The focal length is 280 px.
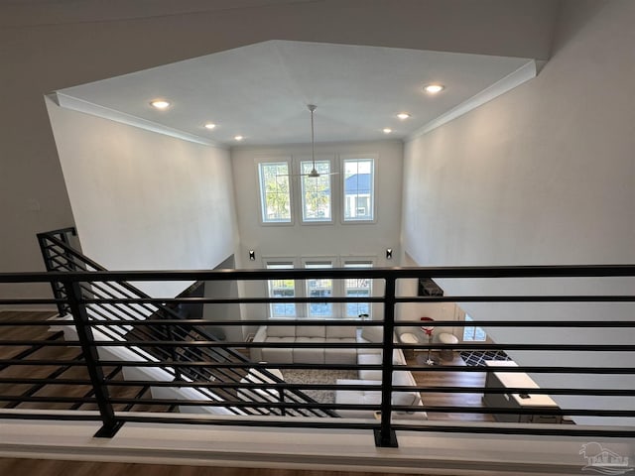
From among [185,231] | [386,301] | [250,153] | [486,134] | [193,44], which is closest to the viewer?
[386,301]

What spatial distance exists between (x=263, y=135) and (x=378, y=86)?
3.23 metres

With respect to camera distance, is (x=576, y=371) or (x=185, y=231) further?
(x=185, y=231)

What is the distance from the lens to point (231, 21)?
200 centimetres

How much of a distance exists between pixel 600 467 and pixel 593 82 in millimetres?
2015

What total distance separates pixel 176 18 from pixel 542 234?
3.19 meters

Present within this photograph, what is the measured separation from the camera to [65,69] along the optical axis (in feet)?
7.72

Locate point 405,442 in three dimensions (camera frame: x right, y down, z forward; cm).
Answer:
(39, 91, 125)

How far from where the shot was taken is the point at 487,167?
113 inches

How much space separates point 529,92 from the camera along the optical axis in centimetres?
224

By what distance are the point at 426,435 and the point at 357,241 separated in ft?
20.4

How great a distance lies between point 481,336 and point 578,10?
7.69 metres

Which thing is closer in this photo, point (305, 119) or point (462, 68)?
point (462, 68)

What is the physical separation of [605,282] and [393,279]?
1483 mm

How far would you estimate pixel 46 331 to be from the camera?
2799 millimetres

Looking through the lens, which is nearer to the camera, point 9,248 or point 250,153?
point 9,248

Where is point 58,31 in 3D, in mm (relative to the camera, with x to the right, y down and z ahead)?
(-2100, -1674, 2271)

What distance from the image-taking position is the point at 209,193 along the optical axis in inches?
228

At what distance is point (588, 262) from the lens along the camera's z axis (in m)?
1.75

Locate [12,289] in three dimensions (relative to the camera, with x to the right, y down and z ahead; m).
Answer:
(-3.58, 0.60, 3.29)

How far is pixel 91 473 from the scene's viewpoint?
1264mm

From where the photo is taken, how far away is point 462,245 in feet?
11.3

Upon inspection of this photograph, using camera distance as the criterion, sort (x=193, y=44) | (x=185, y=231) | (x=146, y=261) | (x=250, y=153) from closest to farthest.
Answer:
(x=193, y=44) < (x=146, y=261) < (x=185, y=231) < (x=250, y=153)
